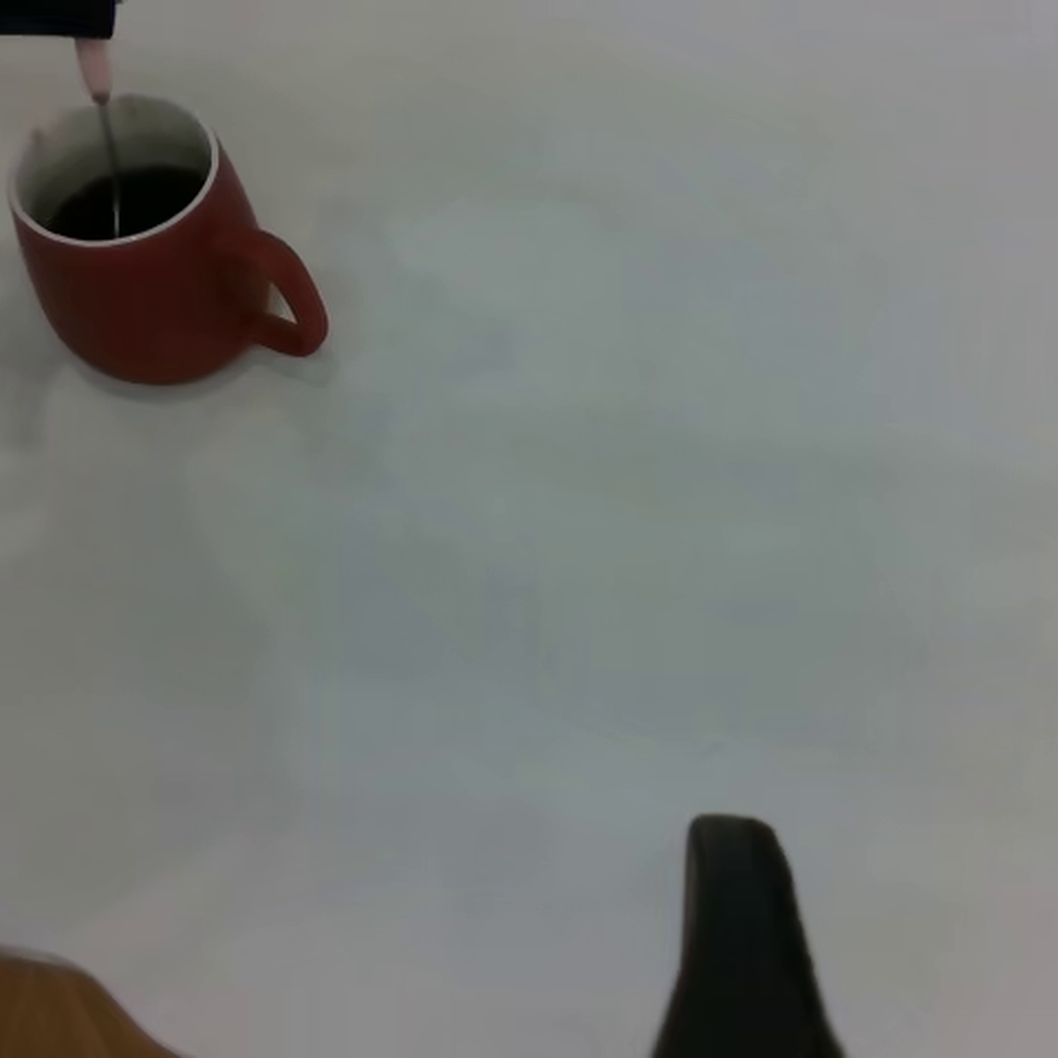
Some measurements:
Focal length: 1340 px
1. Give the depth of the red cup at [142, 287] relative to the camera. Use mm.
516 millimetres or so.
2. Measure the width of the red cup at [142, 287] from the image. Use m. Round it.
Best guess: 0.10 metres.
